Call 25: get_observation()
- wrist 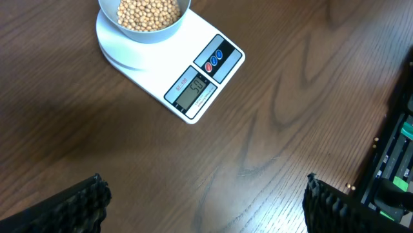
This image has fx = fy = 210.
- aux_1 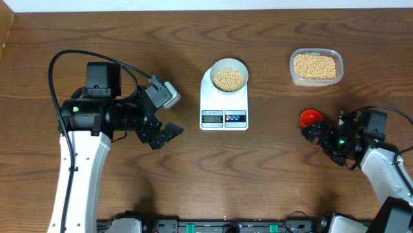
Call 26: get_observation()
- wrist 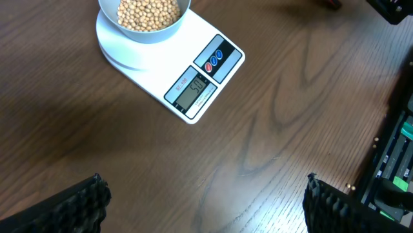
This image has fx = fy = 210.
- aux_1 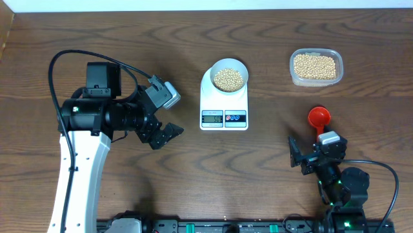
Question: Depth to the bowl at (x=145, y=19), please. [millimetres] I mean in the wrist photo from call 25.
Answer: 299 mm

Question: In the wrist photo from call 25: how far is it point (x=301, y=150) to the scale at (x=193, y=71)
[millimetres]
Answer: 218 mm

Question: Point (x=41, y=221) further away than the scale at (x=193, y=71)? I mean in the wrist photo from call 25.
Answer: Nope

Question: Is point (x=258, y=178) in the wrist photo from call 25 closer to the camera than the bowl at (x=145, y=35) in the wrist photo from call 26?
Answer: Nope

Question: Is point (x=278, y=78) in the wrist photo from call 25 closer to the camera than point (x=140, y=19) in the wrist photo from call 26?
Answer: Nope

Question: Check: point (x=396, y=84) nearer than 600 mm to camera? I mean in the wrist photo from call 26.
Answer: Yep

